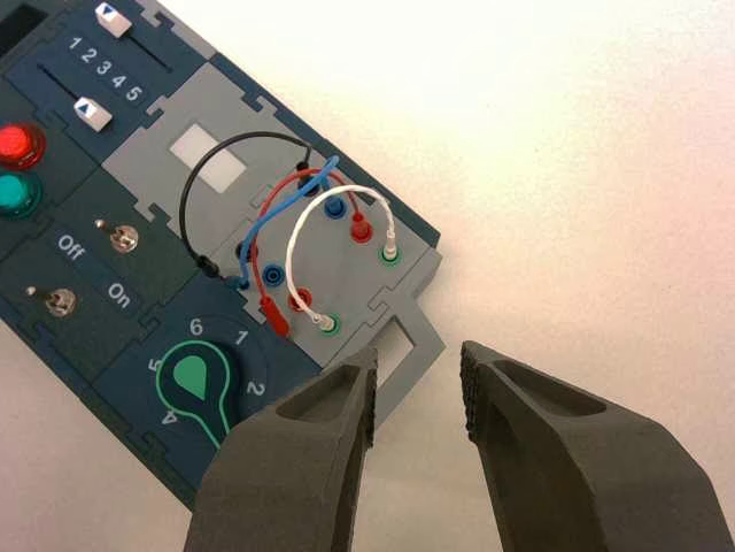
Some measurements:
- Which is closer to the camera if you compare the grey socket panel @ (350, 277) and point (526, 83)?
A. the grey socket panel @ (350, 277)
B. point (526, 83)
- A
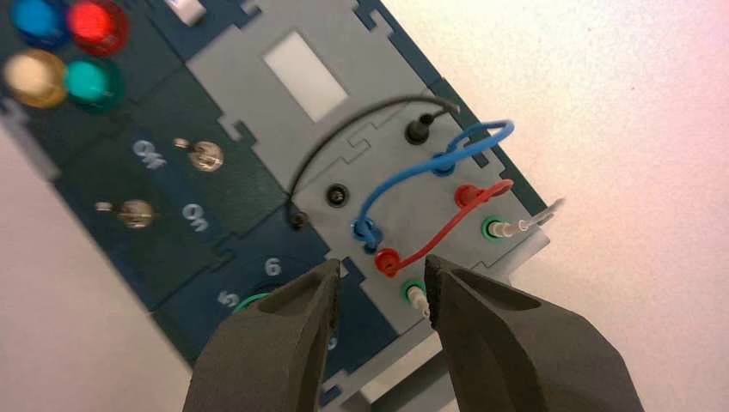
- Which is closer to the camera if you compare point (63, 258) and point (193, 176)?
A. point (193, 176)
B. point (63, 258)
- A
